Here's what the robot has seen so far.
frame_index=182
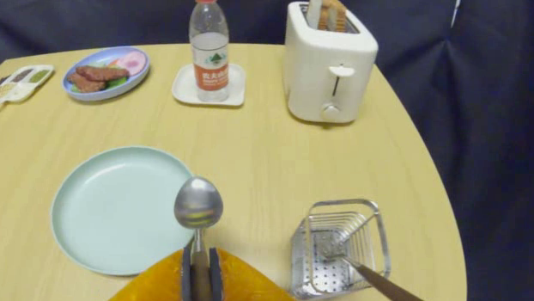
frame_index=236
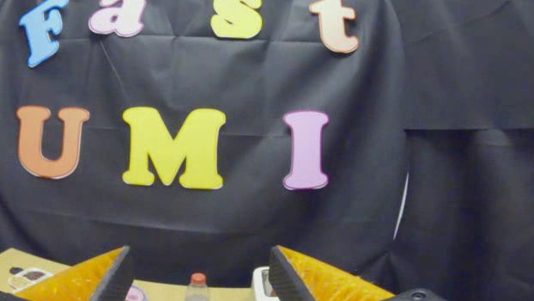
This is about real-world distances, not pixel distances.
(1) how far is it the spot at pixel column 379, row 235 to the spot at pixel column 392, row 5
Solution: around 1.137 m
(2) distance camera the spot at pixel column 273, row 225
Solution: around 0.952 m
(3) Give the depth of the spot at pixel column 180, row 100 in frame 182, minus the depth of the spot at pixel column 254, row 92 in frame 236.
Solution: -0.474 m
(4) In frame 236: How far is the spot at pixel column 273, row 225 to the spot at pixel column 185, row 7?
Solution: around 1.027 m
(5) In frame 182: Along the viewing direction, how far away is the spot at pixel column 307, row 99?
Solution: around 0.433 m
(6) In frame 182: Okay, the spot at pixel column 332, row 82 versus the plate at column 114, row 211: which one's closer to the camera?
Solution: the plate at column 114, row 211
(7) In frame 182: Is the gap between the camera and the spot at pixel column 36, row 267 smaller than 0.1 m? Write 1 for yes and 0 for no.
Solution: 0
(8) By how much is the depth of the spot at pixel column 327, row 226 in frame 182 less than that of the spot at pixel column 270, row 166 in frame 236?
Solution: 0.639 m
